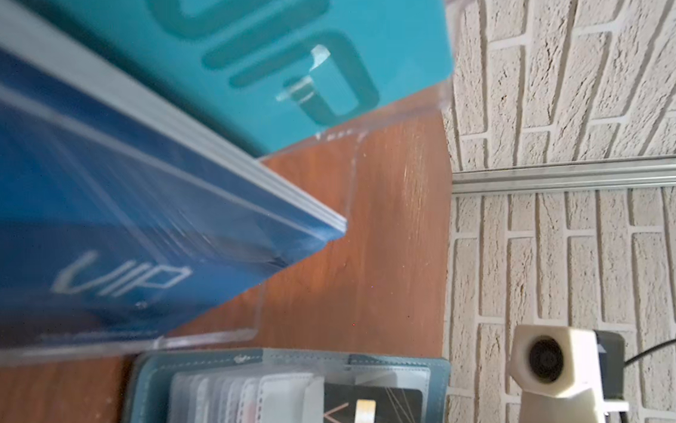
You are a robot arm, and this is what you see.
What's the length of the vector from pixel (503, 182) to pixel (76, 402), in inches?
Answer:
30.2 in.
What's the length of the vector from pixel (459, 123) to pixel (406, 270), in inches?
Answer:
13.8 in.
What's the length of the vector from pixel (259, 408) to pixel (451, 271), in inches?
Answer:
26.9 in.
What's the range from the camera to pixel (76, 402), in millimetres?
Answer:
82 mm.
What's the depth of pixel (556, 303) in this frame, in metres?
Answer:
0.657 m.
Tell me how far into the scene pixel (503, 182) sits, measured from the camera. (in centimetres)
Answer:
75.5 cm.
